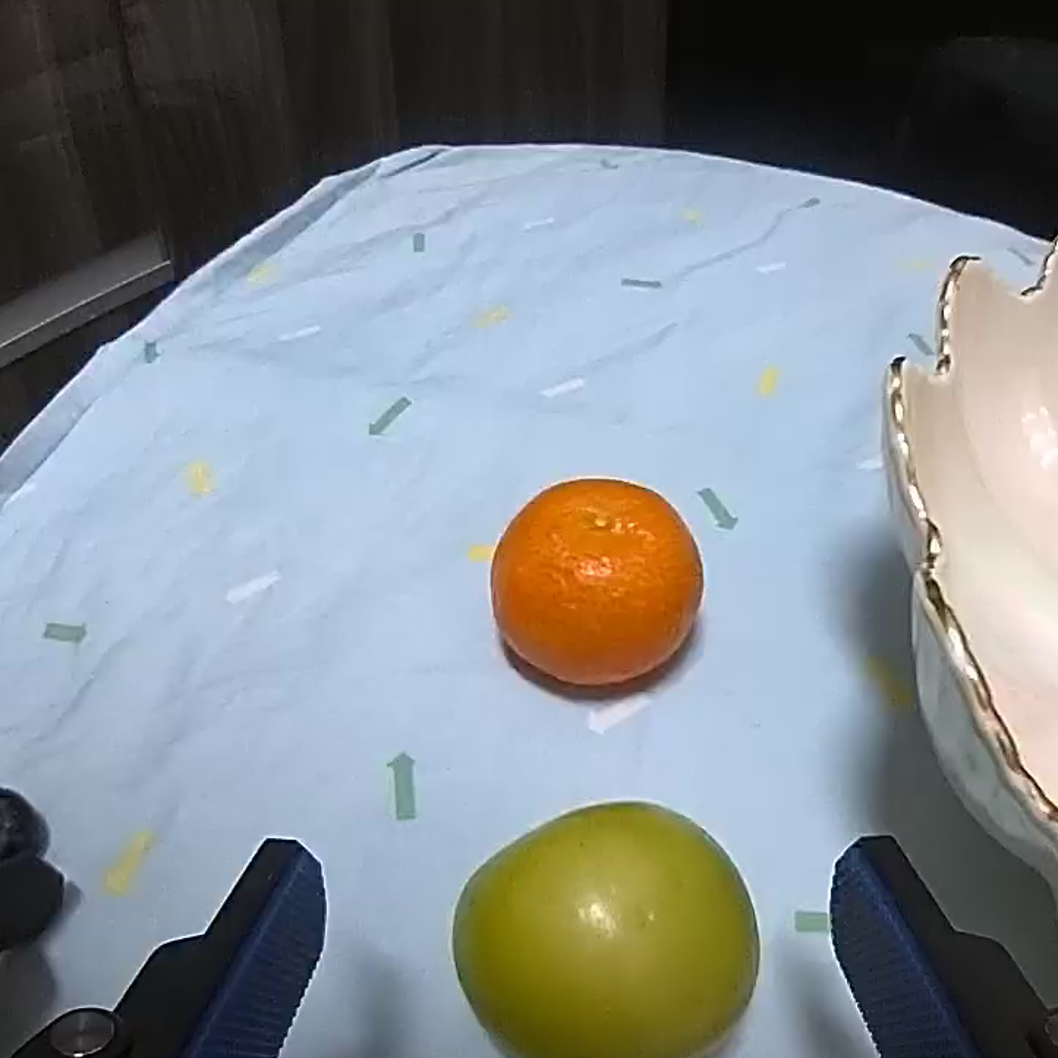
Input: Can you tell whether the tangerine near (600,570) is broader than 8 centimetres? Answer yes or no.
Output: No
Input: So how far away from us is the green apple near (607,941) in this picture?
Output: Approx. 12.0 centimetres
Input: So how far is the green apple near (607,941) from the tangerine near (600,570)?
Output: Approx. 8.1 centimetres
